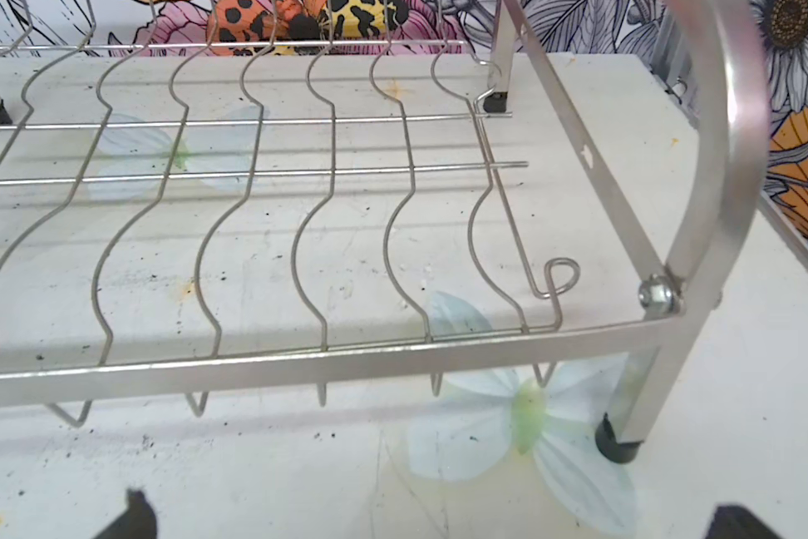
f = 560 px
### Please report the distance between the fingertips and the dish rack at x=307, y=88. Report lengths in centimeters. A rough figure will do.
36 cm

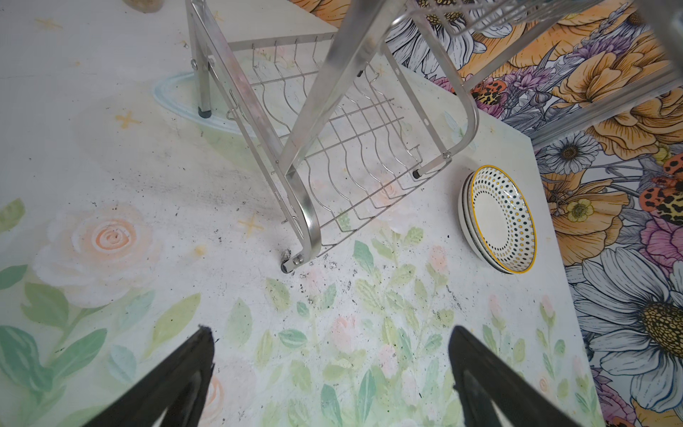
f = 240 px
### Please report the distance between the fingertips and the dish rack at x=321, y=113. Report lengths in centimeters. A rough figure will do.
10 cm

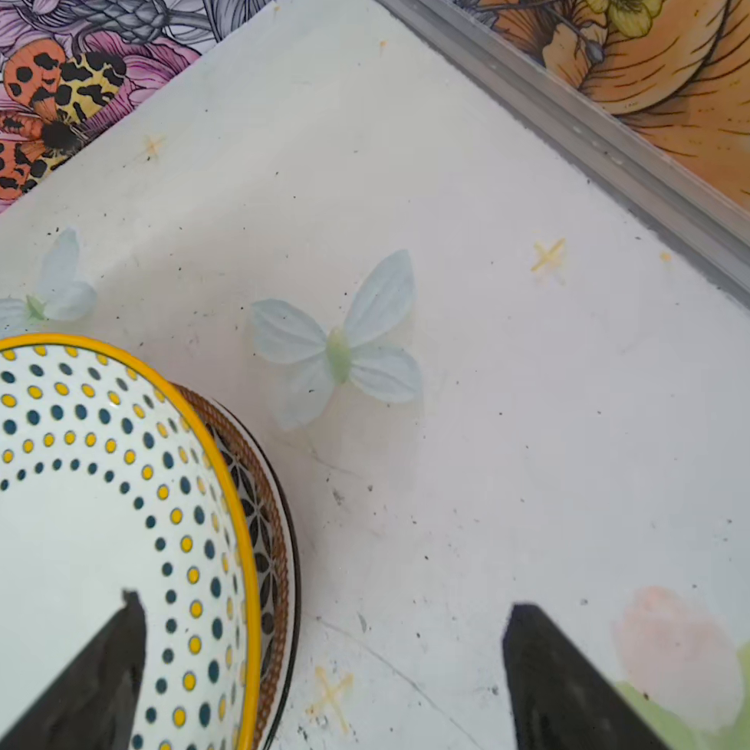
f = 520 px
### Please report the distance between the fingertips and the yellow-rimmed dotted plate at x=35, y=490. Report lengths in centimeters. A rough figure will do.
20 cm

